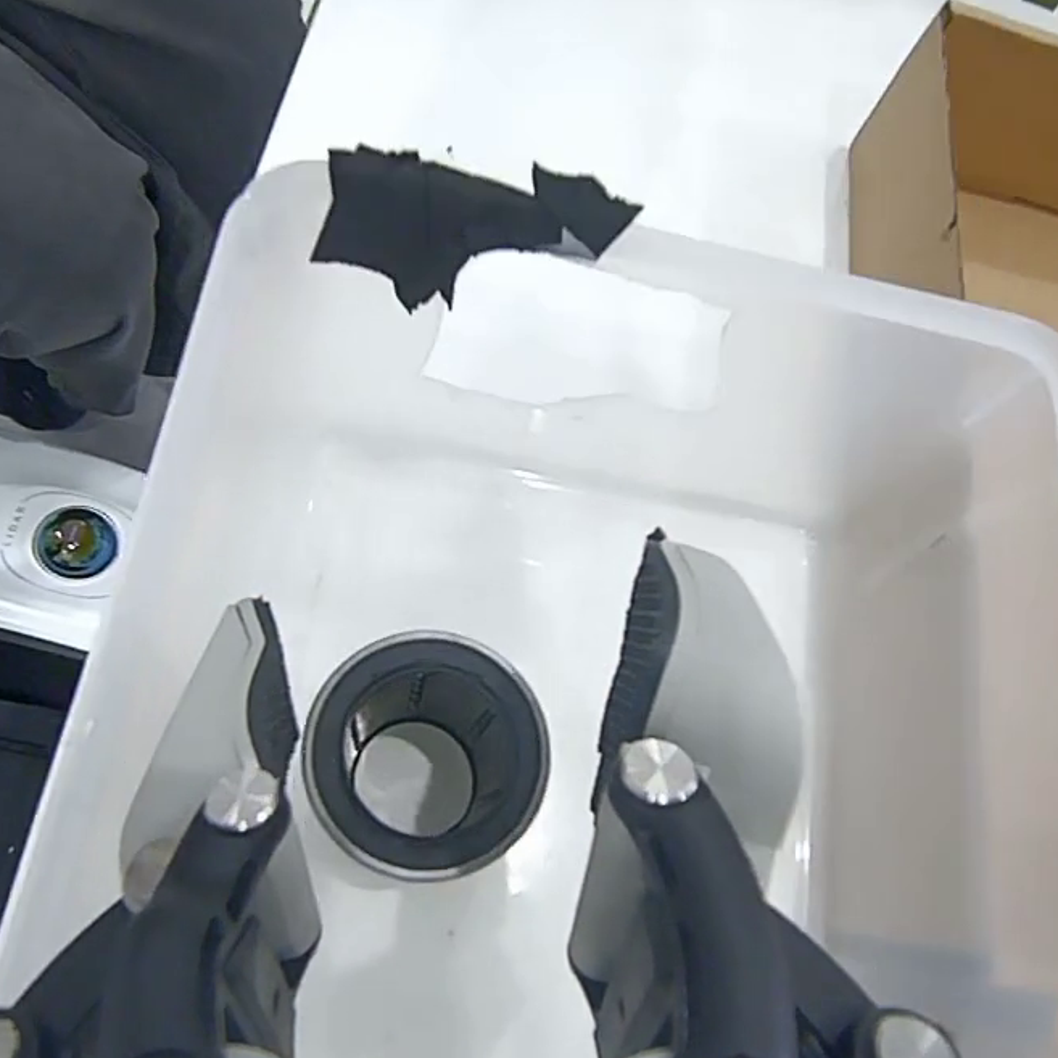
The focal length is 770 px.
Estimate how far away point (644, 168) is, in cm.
31.1
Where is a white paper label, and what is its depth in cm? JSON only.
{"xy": [585, 338], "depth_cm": 19.8}
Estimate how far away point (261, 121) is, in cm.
49.9
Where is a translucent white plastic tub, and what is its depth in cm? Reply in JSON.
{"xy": [931, 332], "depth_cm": 17.5}
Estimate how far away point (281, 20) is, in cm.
47.4
